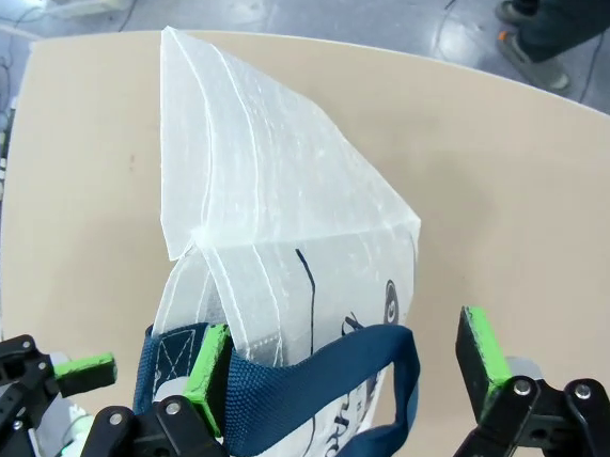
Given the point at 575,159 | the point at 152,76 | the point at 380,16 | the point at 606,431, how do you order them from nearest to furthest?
1. the point at 606,431
2. the point at 575,159
3. the point at 152,76
4. the point at 380,16

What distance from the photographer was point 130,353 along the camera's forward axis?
495mm

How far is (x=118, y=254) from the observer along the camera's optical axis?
502 millimetres

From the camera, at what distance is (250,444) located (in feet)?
0.42

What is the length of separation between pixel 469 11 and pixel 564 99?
99.2 centimetres

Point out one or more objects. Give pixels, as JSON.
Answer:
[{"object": "shopping bag", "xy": [286, 184]}]

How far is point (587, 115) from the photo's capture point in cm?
32.2

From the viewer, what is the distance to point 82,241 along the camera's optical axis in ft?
1.72

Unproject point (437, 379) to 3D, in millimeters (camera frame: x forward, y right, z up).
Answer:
(370, 139, -157)

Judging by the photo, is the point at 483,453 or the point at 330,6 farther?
the point at 330,6

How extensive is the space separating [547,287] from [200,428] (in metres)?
0.37

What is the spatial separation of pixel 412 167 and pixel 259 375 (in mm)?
306

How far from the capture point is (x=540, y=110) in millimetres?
339

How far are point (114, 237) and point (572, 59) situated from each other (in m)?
1.37

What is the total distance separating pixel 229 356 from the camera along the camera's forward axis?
131 mm

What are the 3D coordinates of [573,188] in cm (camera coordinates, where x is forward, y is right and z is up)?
(32.9, 27.1, 4.2)

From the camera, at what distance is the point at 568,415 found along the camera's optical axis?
78mm

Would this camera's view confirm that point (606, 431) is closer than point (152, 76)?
Yes
